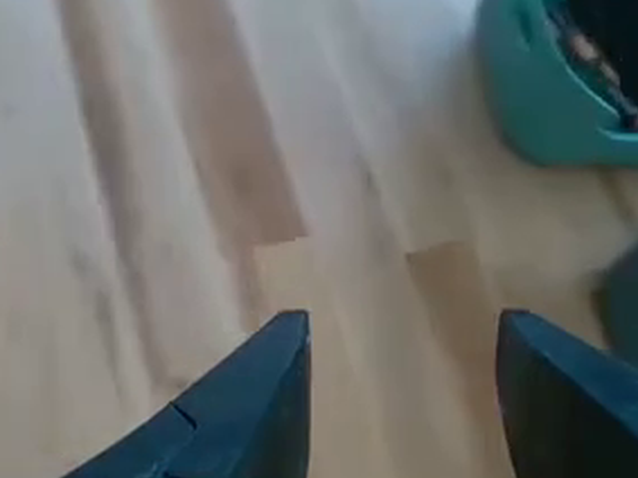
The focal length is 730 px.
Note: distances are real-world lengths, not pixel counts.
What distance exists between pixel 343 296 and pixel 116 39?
0.17 m

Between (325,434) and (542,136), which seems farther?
(542,136)

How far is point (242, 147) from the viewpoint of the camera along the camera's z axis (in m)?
0.36

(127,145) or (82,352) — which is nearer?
(82,352)

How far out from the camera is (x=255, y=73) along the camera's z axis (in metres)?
0.38

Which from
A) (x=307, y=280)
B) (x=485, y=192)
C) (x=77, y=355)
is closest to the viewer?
(x=77, y=355)

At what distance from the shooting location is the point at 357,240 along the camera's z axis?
1.166 ft

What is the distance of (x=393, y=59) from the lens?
40.4 centimetres

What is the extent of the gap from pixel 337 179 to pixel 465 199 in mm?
70

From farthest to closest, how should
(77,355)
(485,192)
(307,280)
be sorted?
(485,192) → (307,280) → (77,355)

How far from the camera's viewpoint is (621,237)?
0.40 m

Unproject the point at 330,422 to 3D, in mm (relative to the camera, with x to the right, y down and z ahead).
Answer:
(5, 79, 317)

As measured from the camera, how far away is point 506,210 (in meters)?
0.39

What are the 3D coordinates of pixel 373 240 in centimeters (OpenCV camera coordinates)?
(2.7, 0.0, 35.7)

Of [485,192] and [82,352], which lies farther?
[485,192]

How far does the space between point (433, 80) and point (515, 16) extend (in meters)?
0.06

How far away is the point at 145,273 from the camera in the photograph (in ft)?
1.05

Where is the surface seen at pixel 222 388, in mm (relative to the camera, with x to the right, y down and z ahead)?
(-10, 16, 79)

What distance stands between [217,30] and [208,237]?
0.12 meters

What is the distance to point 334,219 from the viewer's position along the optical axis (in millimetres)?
356

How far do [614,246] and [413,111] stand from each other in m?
0.13

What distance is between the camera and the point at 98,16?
0.37 m

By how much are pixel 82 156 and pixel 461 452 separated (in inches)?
8.53
